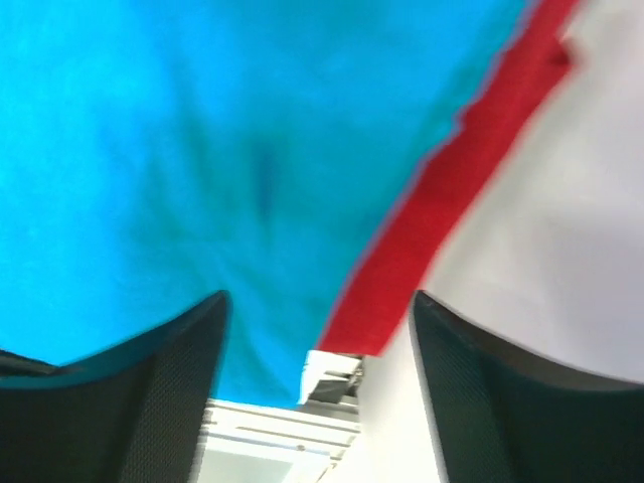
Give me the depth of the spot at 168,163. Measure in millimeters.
Depth: 160 mm.
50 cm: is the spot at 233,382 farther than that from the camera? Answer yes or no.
No.
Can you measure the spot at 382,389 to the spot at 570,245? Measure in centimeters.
Around 21.2 cm, point to point.
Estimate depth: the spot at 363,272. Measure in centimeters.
Around 20.9 cm.
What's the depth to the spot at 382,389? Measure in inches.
Around 13.6 in.
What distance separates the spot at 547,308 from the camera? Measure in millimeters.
Maybe 193 mm.
